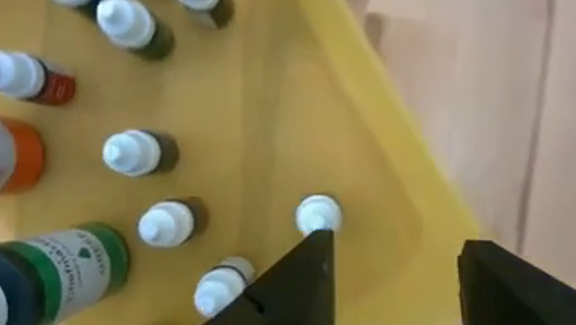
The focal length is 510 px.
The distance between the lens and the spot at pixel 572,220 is 222 millimeters.
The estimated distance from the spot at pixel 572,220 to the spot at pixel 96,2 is 231 millimeters.
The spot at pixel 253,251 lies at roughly 238 millimeters from the camera.
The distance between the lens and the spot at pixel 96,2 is 223 millimeters.
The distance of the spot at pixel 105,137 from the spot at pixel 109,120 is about 8 millimeters.
